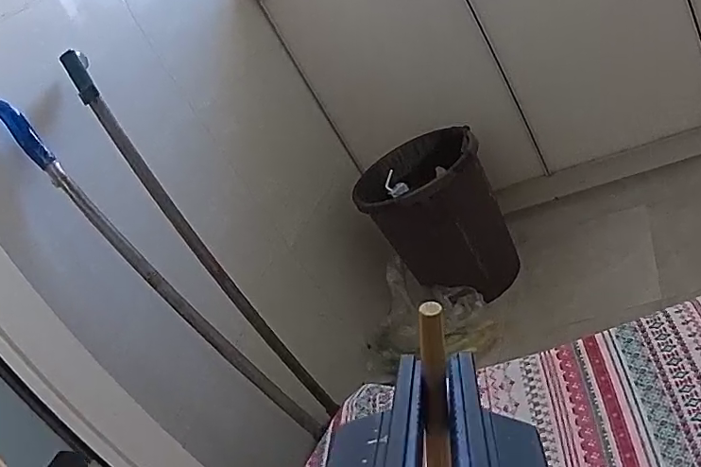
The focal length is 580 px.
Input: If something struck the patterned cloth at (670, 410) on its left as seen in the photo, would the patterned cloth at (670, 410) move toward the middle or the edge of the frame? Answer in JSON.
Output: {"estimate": "the edge"}
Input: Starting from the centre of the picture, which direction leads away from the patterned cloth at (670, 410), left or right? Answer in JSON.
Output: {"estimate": "left"}
